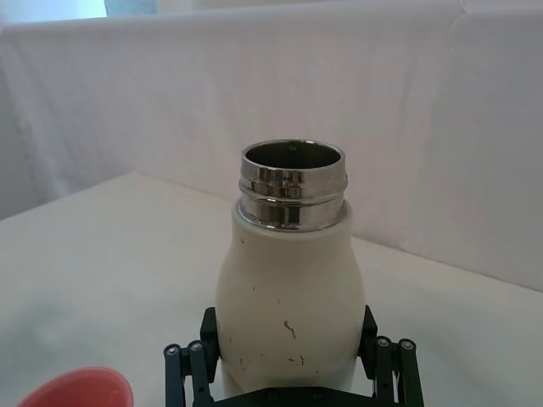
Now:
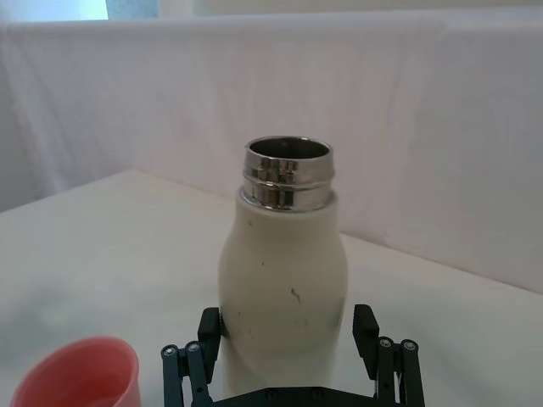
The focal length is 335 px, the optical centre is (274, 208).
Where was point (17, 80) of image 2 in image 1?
[16, 83]
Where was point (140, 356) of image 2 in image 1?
[139, 378]
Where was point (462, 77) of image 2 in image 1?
[485, 68]
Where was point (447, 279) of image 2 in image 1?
[468, 286]
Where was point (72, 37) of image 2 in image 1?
[69, 37]
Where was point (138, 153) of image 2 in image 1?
[139, 155]
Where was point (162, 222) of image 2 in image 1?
[164, 228]
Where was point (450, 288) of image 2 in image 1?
[472, 297]
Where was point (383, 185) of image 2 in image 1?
[396, 186]
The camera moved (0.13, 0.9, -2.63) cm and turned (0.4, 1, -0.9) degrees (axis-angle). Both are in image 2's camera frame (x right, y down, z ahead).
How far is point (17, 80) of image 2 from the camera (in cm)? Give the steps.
Match in image 1: (16, 83)
Lens distortion: small
With the camera's turn undone = (16, 83) rotated by (-0.4, -1, 0.9) degrees = (9, 80)
Disparity in x = 9 - 17 = -8 px, too small to triangulate
Estimated depth ≈ 85.8 cm
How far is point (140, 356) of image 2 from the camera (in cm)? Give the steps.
Match in image 1: (139, 378)
Lens distortion: small
With the camera's turn undone = (139, 378) rotated by (-0.4, -1, 0.9) degrees = (129, 380)
Disparity in y = 380 - 356 = 24 px
Pixels from centre = 380 - 208 = 172 px
Depth = (focal length × move down - pixels from centre × move ahead) / disparity = (335 × 0.9 - 172 × (-2.63)) / 24 = (301.5 - (-452.36)) / 24 = 753.86 / 24 = 31.4 cm
